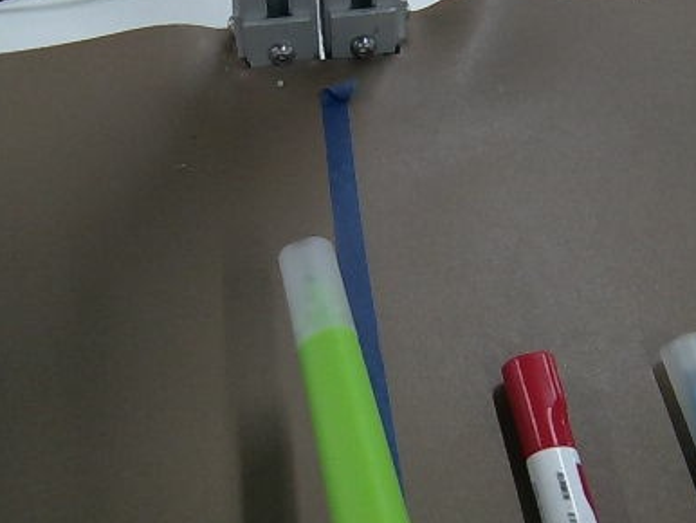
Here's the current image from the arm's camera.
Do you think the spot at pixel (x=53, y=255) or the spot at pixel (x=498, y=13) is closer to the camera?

The spot at pixel (x=53, y=255)

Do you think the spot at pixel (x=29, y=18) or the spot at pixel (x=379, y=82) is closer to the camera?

The spot at pixel (x=379, y=82)

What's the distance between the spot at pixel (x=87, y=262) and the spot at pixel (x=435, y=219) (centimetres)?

12.6 cm

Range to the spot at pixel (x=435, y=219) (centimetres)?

30.3 cm

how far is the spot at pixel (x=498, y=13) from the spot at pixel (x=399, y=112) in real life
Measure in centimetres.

6.8 cm

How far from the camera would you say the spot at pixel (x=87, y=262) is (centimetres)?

29.6 cm

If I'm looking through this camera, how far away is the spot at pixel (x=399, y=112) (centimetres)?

33.2 cm

